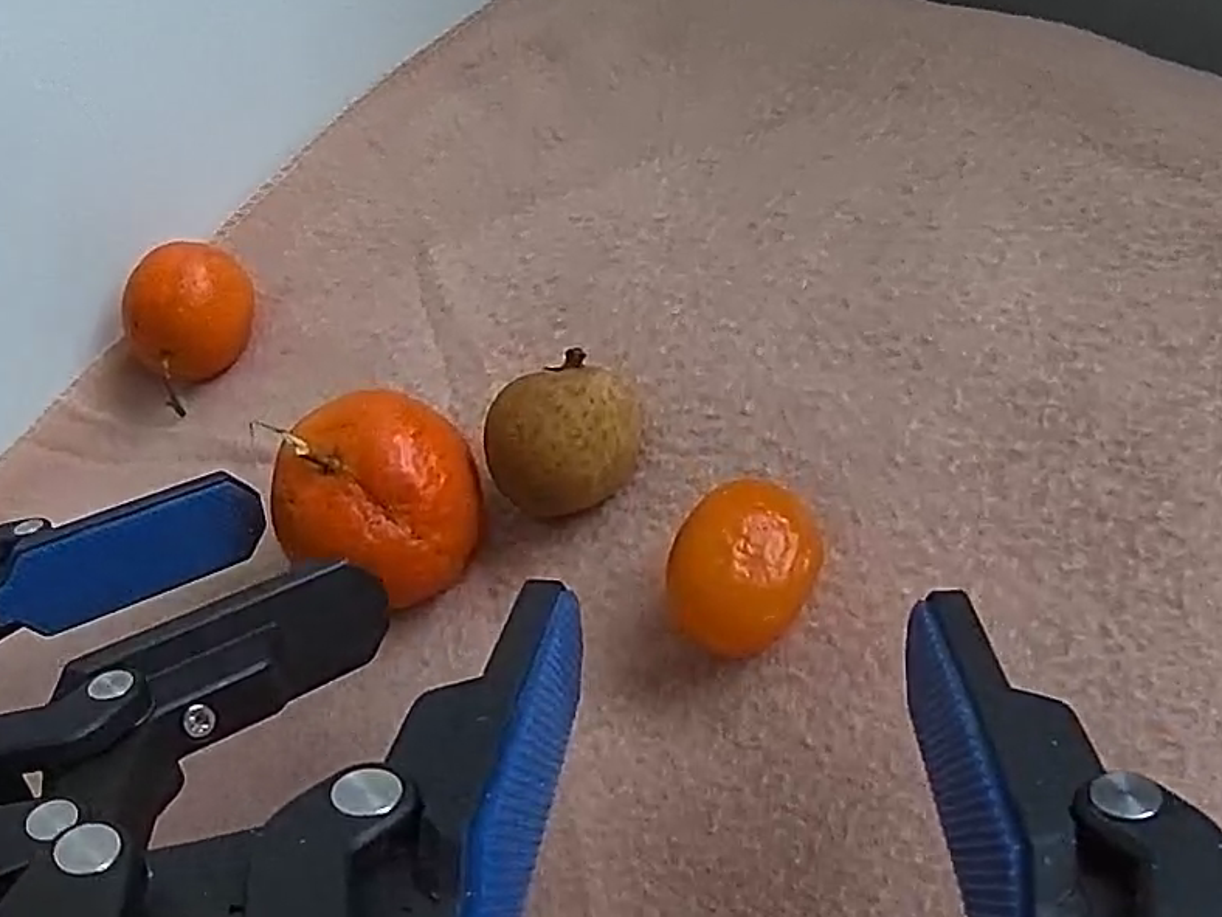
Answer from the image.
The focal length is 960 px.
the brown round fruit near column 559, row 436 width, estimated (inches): 1.2
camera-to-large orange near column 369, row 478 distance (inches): 6.2
